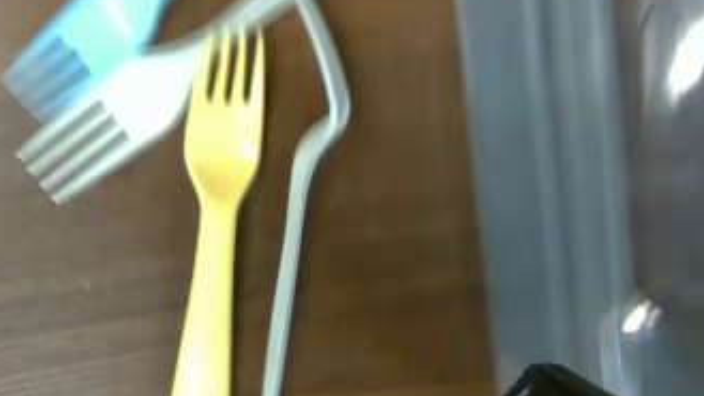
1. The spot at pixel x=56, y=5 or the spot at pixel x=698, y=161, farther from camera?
The farther one is the spot at pixel x=698, y=161.
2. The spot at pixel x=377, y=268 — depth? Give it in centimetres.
Roughly 25.0 cm.
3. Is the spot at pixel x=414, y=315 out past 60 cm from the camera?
no
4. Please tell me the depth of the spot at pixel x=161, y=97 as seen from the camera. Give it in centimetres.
Somewhere near 22.5 cm.
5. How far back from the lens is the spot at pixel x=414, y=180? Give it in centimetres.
It's roughly 24.6 cm from the lens.
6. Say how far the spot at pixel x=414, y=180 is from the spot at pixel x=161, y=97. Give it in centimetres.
Somewhere around 9.1 cm.
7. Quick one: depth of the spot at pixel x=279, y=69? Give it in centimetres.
The camera is 23.1 cm from the spot at pixel x=279, y=69.
